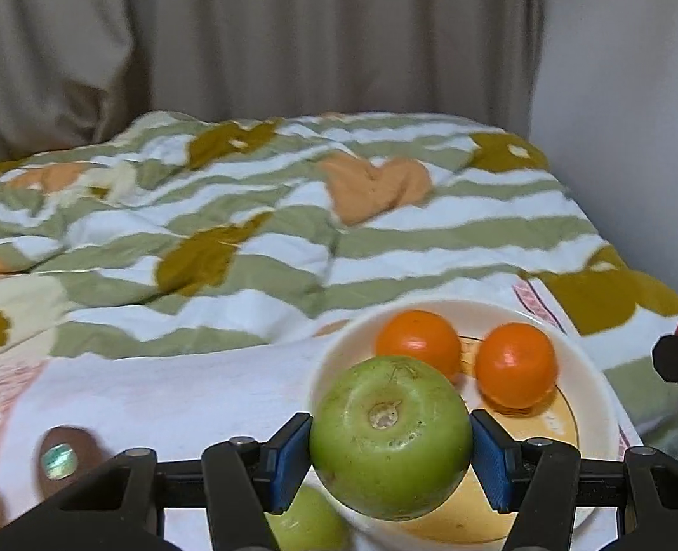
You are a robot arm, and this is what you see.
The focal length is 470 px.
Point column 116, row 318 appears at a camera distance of 66.6 cm.
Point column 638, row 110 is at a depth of 79.0 cm.
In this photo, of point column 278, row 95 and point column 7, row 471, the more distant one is point column 278, row 95.
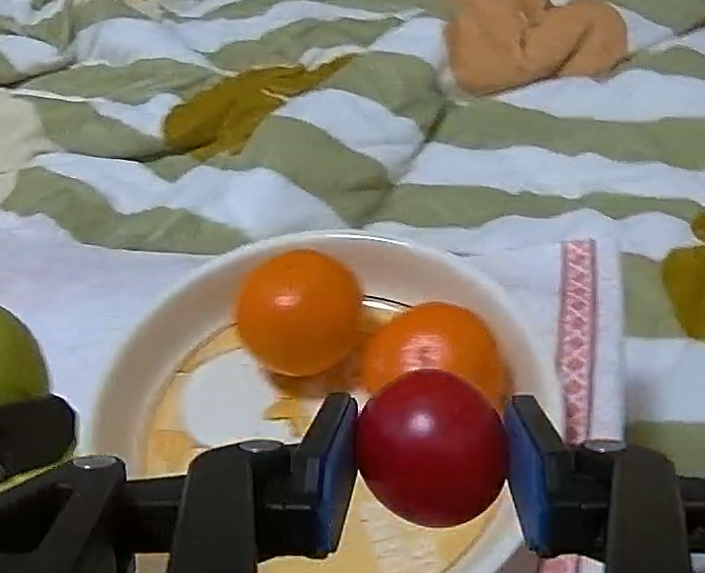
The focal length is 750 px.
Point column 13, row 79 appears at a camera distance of 95.0 cm.
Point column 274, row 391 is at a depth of 34.6 cm.
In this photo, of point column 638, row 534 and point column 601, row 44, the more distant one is point column 601, row 44.
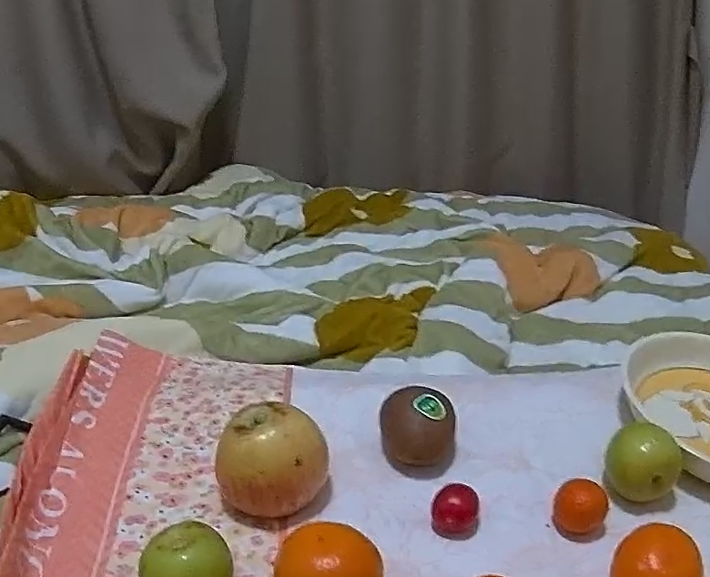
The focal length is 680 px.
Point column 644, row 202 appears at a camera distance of 165.8 cm.
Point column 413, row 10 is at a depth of 147.9 cm.
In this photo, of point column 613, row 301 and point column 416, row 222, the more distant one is point column 416, row 222.
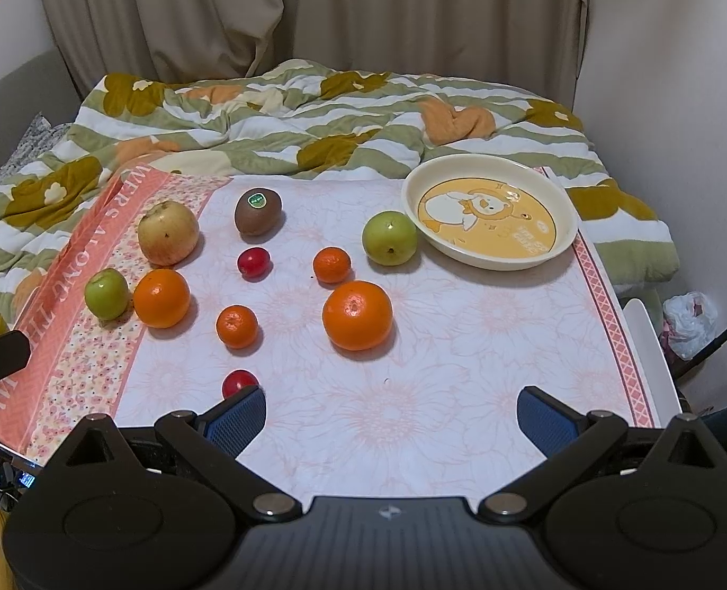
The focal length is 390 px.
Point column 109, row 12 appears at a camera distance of 102.9 cm.
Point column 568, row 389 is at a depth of 29.6 cm.
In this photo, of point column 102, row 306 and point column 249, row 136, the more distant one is point column 249, row 136.
